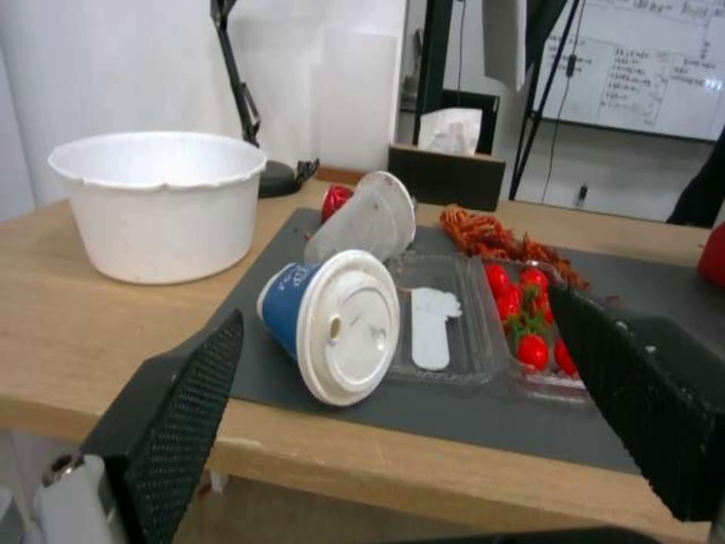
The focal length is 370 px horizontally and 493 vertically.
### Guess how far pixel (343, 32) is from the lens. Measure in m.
0.716 metres

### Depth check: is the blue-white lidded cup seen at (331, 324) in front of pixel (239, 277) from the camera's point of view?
Yes

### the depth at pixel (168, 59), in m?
0.812 metres

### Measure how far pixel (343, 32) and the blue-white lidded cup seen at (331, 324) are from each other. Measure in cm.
60.4 centimetres

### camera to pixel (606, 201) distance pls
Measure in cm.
263.1 centimetres

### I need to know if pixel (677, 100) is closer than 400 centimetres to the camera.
Yes

